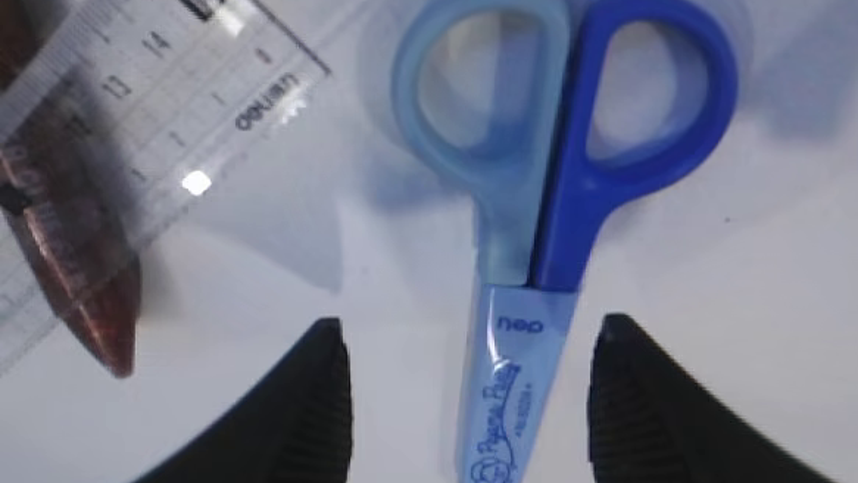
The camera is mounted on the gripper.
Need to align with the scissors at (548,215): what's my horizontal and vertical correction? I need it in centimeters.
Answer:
right by 1.4 cm, up by 1.8 cm
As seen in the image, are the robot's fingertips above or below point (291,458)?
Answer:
above
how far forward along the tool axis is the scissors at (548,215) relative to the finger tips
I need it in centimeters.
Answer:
1.0 cm
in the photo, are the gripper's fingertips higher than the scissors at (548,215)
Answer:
no
